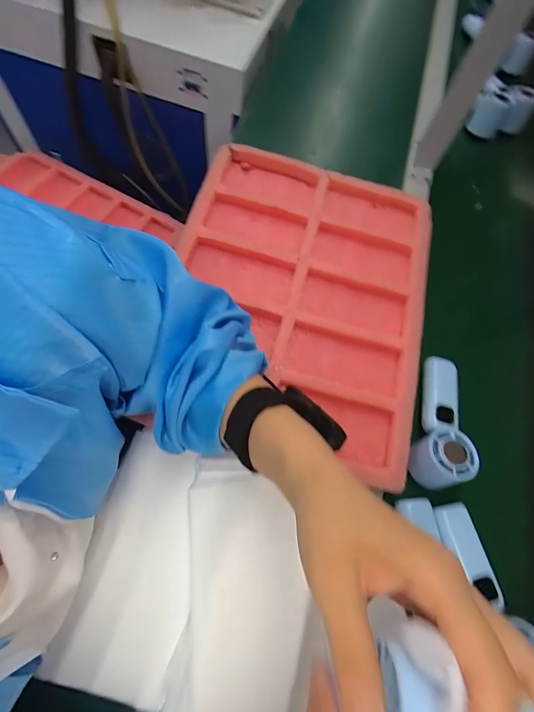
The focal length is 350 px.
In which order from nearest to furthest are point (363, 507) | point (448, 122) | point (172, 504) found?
point (363, 507), point (172, 504), point (448, 122)

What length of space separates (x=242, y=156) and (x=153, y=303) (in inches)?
14.28

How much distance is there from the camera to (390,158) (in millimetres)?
1611

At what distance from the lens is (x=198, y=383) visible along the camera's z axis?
292 millimetres

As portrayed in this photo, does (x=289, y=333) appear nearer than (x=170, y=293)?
No

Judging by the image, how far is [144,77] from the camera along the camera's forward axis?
25.54 inches

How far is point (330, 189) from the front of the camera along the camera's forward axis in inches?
20.08

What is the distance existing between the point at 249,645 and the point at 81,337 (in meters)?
0.32

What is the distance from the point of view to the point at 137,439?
0.38 meters

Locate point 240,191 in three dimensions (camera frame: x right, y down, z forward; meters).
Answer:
(-0.040, -0.248, 0.523)

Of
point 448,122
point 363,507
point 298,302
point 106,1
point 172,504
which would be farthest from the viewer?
point 106,1

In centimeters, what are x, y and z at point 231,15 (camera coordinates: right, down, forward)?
(-6.5, -61.3, 62.5)

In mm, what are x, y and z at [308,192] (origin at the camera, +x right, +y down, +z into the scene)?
(62, -246, 521)

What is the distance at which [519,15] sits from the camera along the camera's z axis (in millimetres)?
404

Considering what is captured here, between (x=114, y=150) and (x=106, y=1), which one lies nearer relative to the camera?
(x=106, y=1)

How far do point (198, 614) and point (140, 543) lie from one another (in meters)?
0.09

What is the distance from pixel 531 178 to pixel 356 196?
0.58m

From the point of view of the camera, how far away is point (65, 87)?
719 millimetres

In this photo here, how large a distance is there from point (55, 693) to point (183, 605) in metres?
0.12

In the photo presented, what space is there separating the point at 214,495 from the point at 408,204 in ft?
1.56

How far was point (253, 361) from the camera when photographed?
0.31 metres

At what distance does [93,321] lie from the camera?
220mm

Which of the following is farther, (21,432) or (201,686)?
(201,686)
